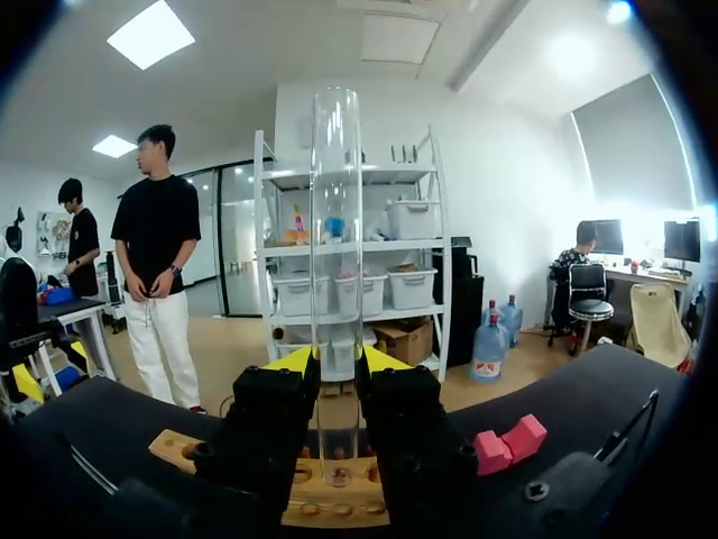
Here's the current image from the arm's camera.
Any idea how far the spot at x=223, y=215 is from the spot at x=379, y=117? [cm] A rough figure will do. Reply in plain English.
From the spot at x=223, y=215 to the spot at x=379, y=117 it is 263 cm.
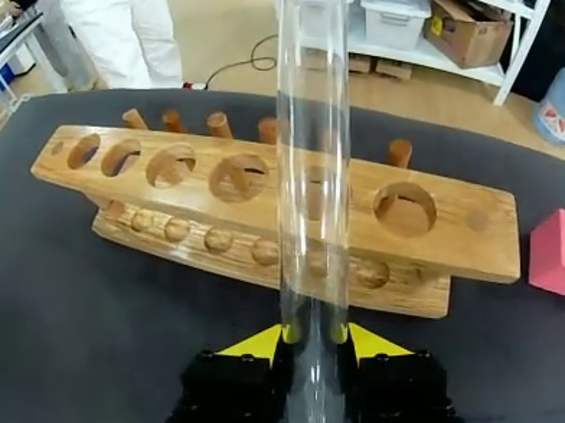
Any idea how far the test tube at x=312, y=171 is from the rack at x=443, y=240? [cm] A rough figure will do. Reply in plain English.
From the test tube at x=312, y=171 to the rack at x=443, y=240 it is 5 cm.
